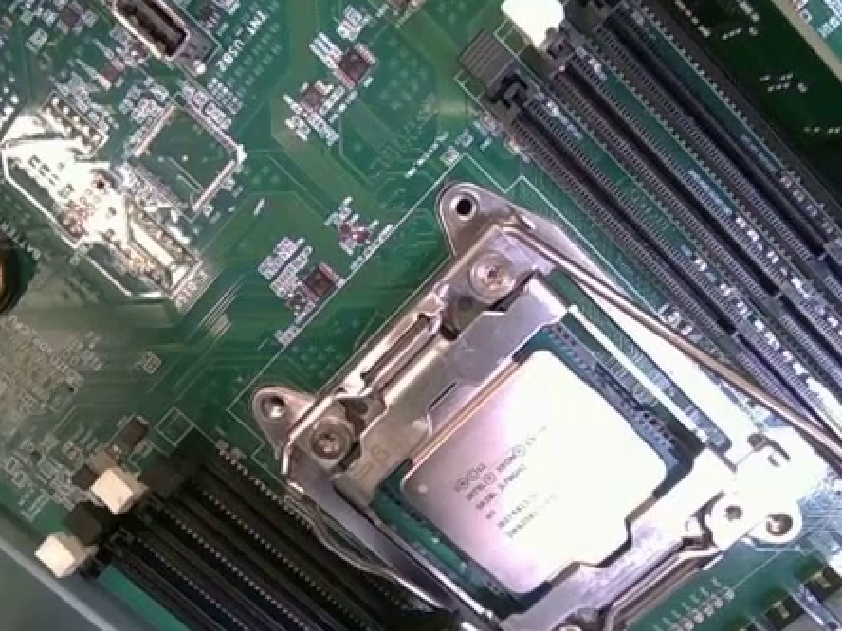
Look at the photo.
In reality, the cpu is 4.3cm wide.
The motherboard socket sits 15.0cm from the camera.
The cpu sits 15.2cm from the camera.
